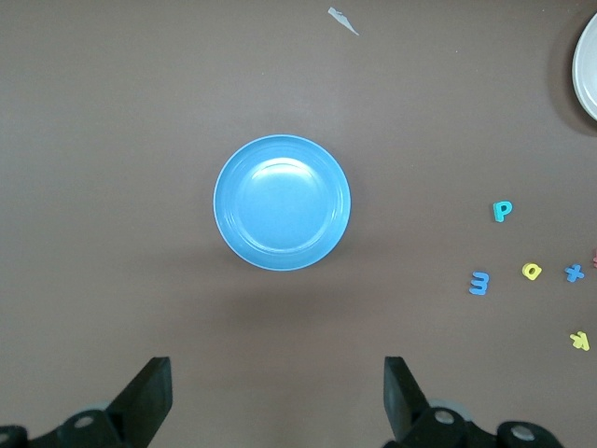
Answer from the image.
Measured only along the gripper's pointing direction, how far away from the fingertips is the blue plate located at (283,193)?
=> Approximately 38.3 cm.
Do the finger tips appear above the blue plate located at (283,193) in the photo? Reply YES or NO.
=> NO.
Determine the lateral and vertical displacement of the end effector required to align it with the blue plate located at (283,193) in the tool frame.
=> 1.8 cm to the left, 8.0 cm up.
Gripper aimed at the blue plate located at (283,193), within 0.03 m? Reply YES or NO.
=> NO
